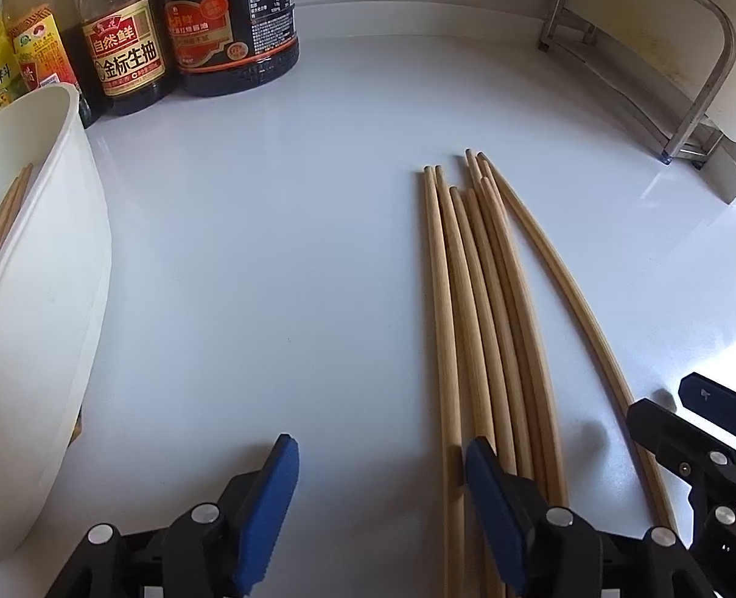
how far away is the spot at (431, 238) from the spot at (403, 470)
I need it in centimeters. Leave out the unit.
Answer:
10.1
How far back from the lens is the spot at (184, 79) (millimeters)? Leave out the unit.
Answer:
232
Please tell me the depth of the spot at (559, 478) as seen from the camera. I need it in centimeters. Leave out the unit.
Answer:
11.1
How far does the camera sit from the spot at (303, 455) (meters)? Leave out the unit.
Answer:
0.120
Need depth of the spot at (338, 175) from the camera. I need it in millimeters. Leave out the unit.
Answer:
190
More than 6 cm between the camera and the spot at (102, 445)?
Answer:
yes
